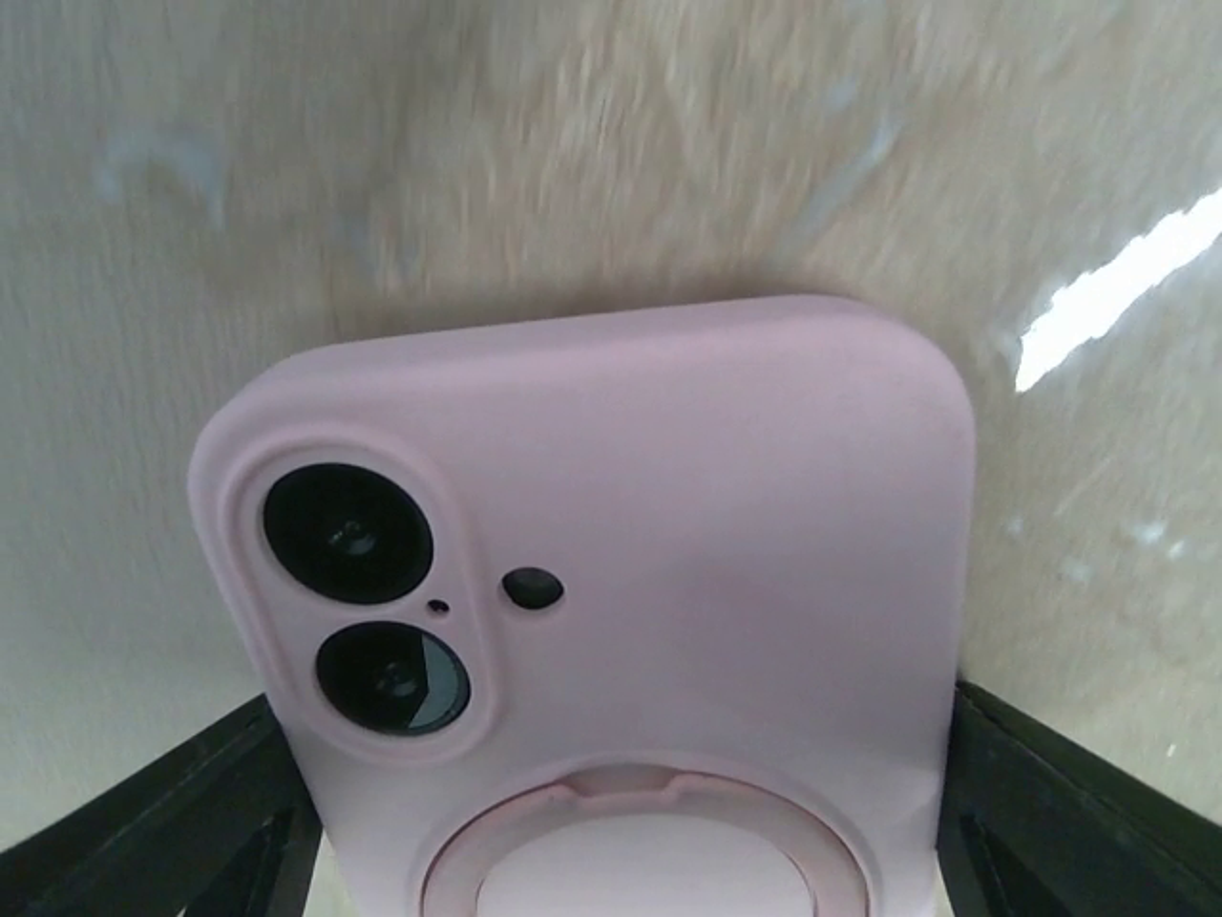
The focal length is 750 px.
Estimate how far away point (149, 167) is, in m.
0.076
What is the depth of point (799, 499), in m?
0.069
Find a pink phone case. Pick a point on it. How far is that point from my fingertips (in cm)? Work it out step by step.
Where the fingertips would meet: pixel (623, 725), depth ≈ 9.5 cm
Pink phone case: pixel (736, 478), depth ≈ 6.8 cm
Ahead = object depth - fingertip depth = 6.8 - 9.5 = -2.7 cm
Right of the fingertips ≈ 1.0 cm
Down from the fingertips ≈ -3.2 cm
Total distance = sqrt(ahead^2 + right^2 + down^2) = sqrt((-2.7)^2 + 1.0^2 + (-3.2)^2) = 4.3 cm
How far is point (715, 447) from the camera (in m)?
0.067
